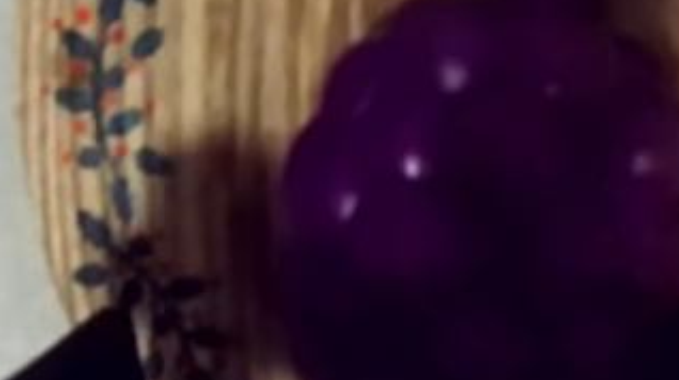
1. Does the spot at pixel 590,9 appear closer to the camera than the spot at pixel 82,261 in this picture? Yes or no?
Yes.
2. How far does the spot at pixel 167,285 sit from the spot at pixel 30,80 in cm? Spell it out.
Five centimetres.
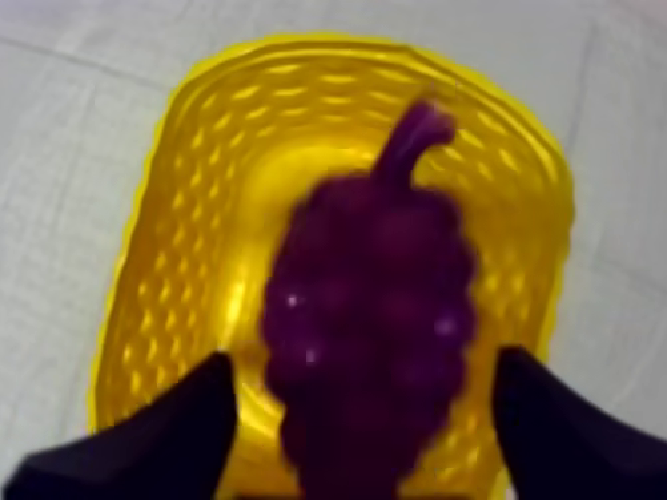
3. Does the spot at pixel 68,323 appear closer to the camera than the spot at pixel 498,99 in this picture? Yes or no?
No.
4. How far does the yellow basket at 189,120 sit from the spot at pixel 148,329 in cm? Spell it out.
Nine centimetres.
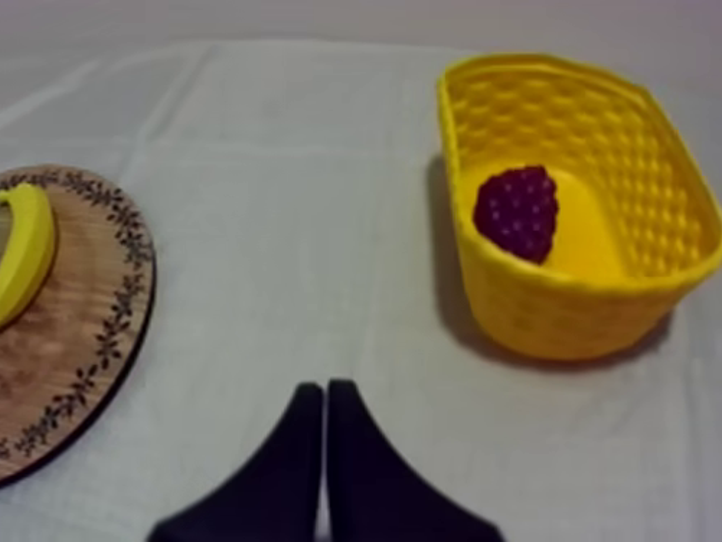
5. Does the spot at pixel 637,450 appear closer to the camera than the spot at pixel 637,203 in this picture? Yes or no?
Yes.
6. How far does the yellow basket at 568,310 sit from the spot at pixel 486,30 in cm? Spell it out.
Forty centimetres.
